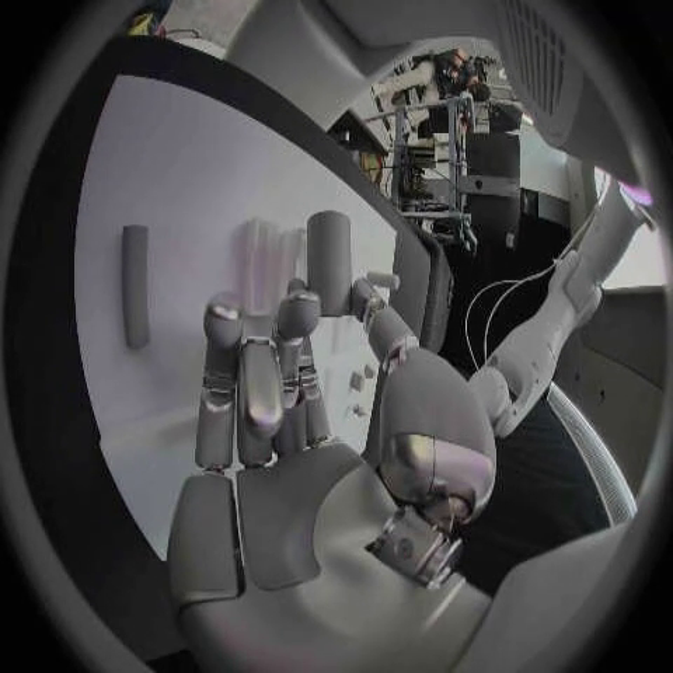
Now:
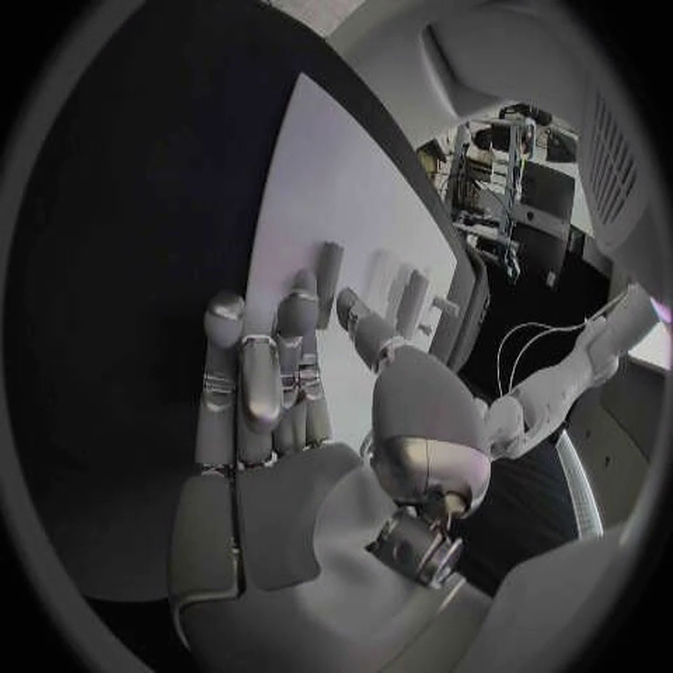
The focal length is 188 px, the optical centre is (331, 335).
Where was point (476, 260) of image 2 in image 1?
[429, 241]
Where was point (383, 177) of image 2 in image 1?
[246, 137]
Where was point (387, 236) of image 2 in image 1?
[265, 202]
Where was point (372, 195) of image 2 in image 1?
[229, 159]
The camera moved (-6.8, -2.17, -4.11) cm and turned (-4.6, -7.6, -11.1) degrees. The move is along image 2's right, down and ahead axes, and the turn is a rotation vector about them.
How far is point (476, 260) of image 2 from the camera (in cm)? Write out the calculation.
Same point in image 1: (429, 241)
Lens distortion: too large to triangulate
Depth by eye ≈ 77.6 cm
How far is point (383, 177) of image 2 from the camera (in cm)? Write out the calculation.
Same point in image 1: (246, 137)
Lens distortion: too large to triangulate
Depth by eye ≈ 13.3 cm
